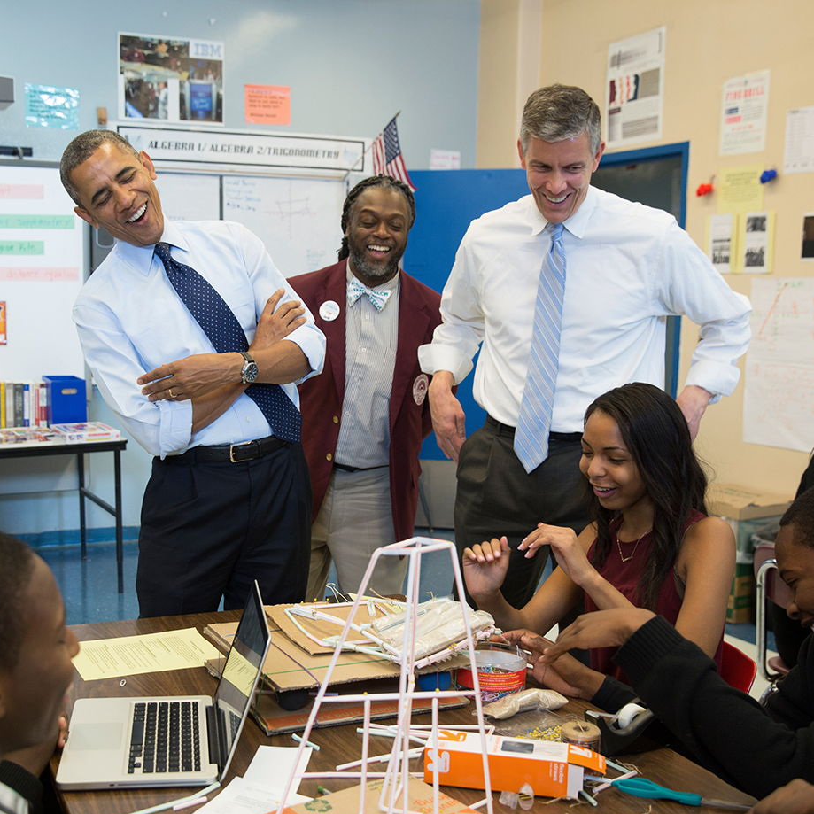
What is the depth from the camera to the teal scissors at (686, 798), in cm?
122.9
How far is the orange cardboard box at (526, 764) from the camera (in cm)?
124.9
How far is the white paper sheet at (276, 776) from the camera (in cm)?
130.6
